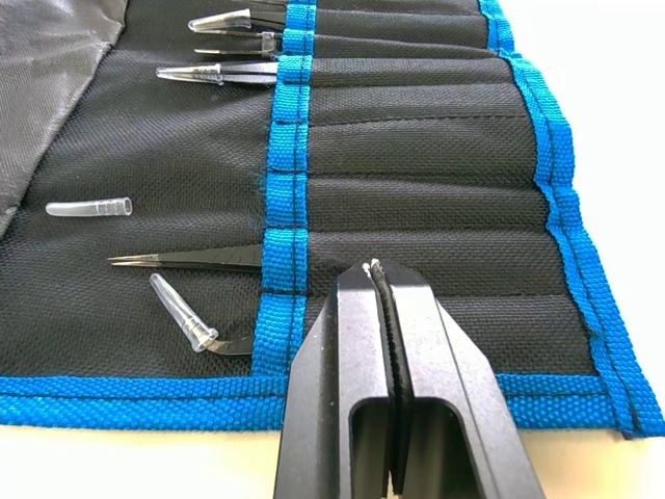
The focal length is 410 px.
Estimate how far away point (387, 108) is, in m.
0.13
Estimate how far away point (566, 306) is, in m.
0.10
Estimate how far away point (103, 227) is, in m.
0.12
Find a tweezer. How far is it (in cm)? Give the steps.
Location: (236, 259)
Edge pixels: (109, 258), (261, 258)
Size in the image = 261 - 109 = 152 px
Real size ~ 4.2 cm
Depth = focal length * real size / size in the image = 410 * 4.2 / 152 = 11.3 cm
